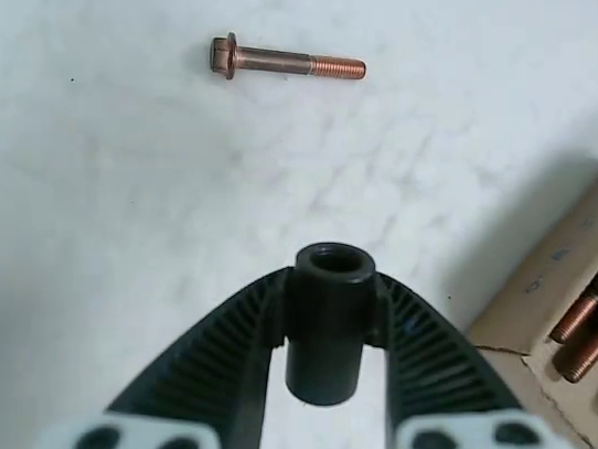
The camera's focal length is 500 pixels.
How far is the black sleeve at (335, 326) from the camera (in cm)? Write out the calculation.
True size: about 4.2 cm
Edge pixels: (335, 243), (335, 404)
Size in pixels = 404 - 243 = 161 px
Distance from the camera = focal length * true size / size in pixels = 500 * 4.2 / 161 = 13.0 cm
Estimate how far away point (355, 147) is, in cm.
24.2
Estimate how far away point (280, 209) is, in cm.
22.3
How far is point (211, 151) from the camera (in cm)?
21.9
